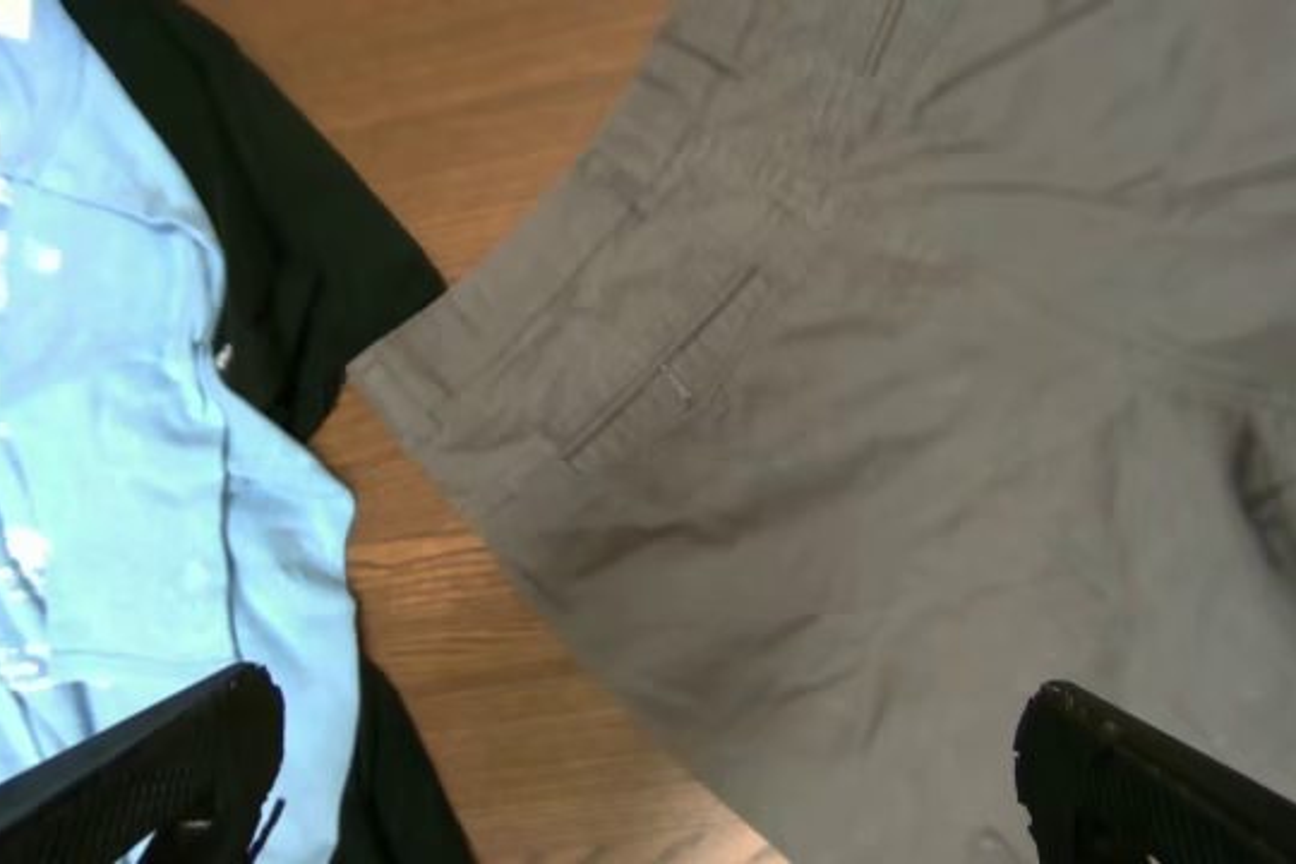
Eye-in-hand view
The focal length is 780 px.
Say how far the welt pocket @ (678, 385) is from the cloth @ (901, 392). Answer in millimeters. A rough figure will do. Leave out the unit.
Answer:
107
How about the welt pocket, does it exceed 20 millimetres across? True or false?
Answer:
true
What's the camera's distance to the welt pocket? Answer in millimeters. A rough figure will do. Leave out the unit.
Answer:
381
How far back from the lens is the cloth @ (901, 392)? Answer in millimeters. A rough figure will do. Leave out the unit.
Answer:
373
